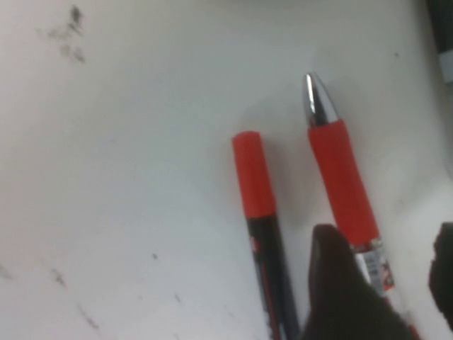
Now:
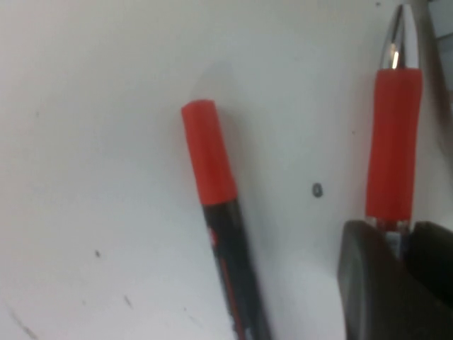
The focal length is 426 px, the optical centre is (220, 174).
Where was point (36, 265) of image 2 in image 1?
[105, 265]
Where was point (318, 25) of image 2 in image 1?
[347, 71]
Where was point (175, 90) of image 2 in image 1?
[226, 121]
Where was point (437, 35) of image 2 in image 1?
[445, 81]
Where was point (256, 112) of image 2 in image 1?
[293, 142]
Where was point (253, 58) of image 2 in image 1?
[292, 97]
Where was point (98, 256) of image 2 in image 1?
[155, 258]
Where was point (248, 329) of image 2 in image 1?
[281, 324]
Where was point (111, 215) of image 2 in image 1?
[169, 224]
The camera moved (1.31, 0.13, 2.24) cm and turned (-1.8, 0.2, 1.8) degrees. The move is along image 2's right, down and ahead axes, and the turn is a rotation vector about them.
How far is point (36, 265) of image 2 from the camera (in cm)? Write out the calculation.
In image 1: (105, 265)
Lens distortion: small
With the camera's turn undone = (105, 265) rotated by (1.8, -0.2, -1.8) degrees = (107, 255)
Parallax in x = 107 - 36 = 71 px
Pixels from centre = 107 - 220 = -113 px
Depth = (focal length * move right - pixels from centre * move ahead) / parallax = (426 * 1.31 - (-113) * 2.24) / 71 = (558.06 - (-253.12)) / 71 = 811.18 / 71 = 11.4 cm
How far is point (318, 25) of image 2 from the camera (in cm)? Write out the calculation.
In image 1: (347, 71)
Lens distortion: small
With the camera's turn undone = (347, 71) rotated by (1.8, -0.2, -1.8) degrees = (343, 53)
Parallax in y = 53 - 25 = 28 px
Pixels from centre = 53 - 174 = -121 px
Depth = (focal length * move down - pixels from centre * move ahead) / parallax = (426 * 0.13 - (-121) * 2.24) / 28 = (55.38 - (-271.04)) / 28 = 326.42 / 28 = 11.7 cm
